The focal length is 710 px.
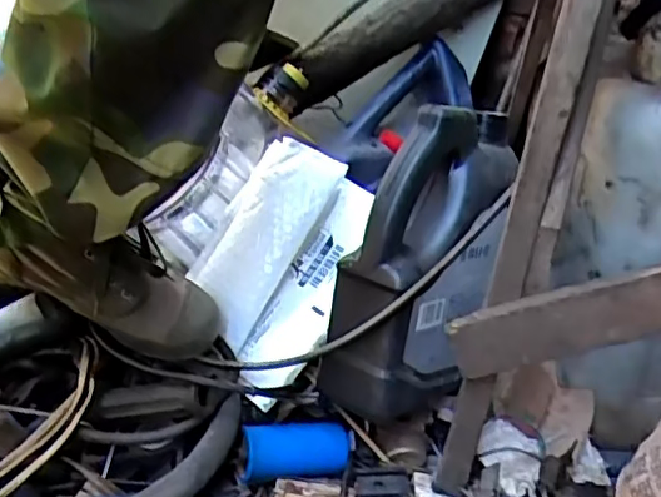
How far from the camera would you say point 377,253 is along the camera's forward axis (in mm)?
594

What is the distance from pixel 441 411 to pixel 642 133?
12.20 inches

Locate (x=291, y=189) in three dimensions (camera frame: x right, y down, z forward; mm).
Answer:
(-37, -55, 666)

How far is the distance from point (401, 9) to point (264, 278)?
0.275m

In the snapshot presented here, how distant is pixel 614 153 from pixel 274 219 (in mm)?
299

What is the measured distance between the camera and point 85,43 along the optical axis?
1.325 feet

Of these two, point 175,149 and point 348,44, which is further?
point 348,44

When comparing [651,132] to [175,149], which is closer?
[175,149]

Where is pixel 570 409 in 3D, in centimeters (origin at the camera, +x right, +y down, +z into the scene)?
(23.2, 15.6, 69.2)

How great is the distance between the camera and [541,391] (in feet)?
2.343

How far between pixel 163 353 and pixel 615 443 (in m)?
0.435

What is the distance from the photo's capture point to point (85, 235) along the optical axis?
0.521 metres

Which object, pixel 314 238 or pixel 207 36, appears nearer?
pixel 207 36

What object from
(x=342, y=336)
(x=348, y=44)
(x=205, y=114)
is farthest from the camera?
(x=348, y=44)

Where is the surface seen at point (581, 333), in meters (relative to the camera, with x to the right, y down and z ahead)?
(0.187, 0.063, 0.532)

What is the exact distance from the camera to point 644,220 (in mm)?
582

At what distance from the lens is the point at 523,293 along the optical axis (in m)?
0.553

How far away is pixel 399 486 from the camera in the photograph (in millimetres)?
612

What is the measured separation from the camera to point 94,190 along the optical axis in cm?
51.4

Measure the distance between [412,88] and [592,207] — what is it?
0.210 meters

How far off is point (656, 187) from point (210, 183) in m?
0.400

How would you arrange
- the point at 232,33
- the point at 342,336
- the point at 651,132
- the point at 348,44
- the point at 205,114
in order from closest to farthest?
the point at 232,33 < the point at 205,114 < the point at 651,132 < the point at 342,336 < the point at 348,44

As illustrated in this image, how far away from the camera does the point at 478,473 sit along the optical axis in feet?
2.153
